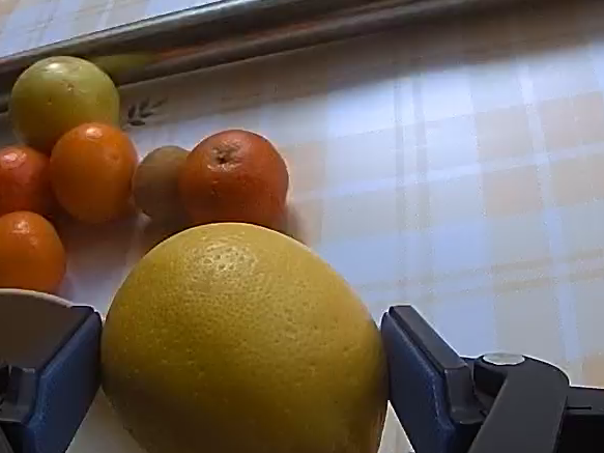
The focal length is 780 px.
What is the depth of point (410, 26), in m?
0.314
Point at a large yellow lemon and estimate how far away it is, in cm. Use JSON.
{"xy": [243, 367], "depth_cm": 11.1}
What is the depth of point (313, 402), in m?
0.111
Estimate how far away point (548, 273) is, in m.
0.216
